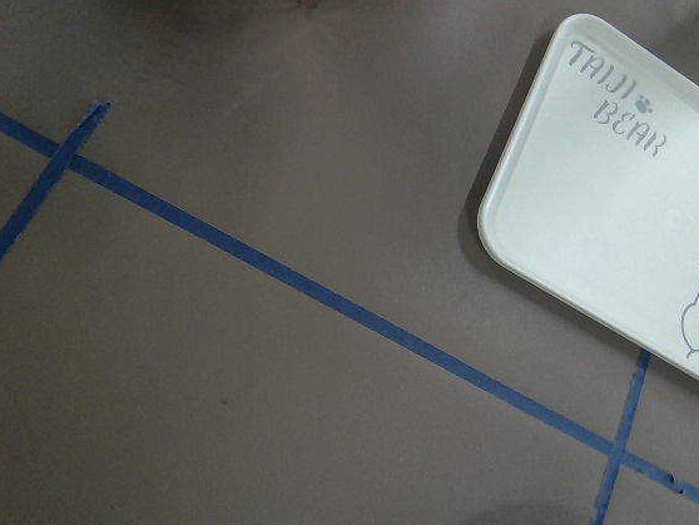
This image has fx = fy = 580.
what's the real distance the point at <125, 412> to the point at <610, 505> 31.5 centimetres
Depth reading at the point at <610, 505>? 38.7 centimetres
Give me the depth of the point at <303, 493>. 33.5 centimetres
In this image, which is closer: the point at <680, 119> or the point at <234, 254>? the point at <234, 254>
